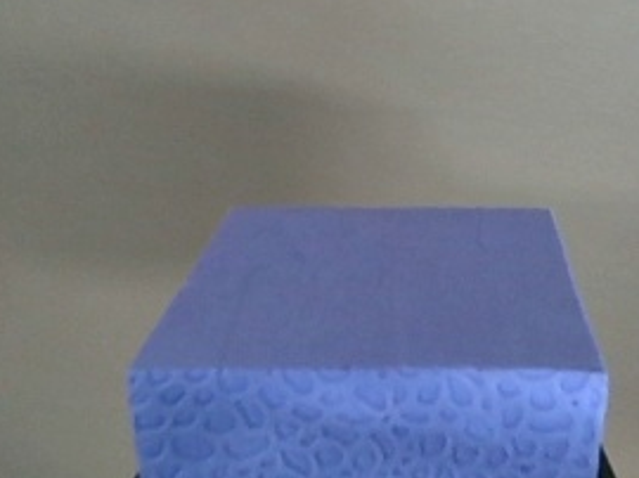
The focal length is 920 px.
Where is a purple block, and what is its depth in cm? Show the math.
Position in the image: (368, 389)
Opposite edges: (138, 440), (599, 440)
Size in the image = 599 − 138 = 461 px
Actual size ≈ 5.9 cm
Distance = focal length × actual size ÷ size in the image = 920 × 5.9 ÷ 461 = 11.8 cm
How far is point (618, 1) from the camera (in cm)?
26.2
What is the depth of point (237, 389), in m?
0.114
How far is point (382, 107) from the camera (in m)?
0.270
